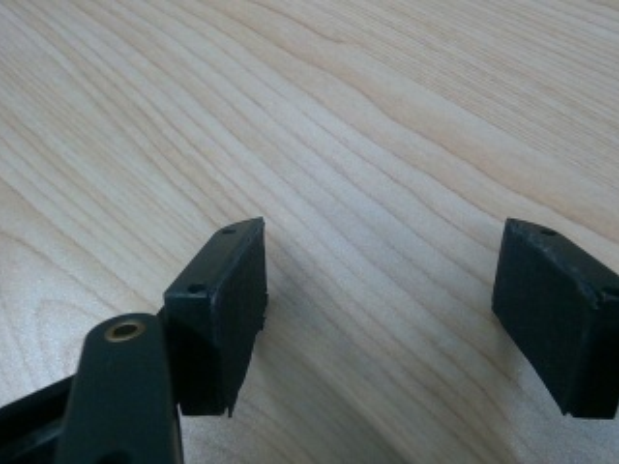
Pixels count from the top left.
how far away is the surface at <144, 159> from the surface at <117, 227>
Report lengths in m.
0.025 m

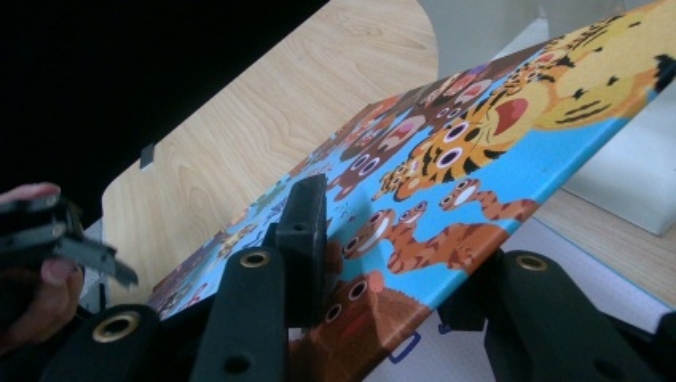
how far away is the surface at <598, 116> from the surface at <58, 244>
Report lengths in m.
0.231 m

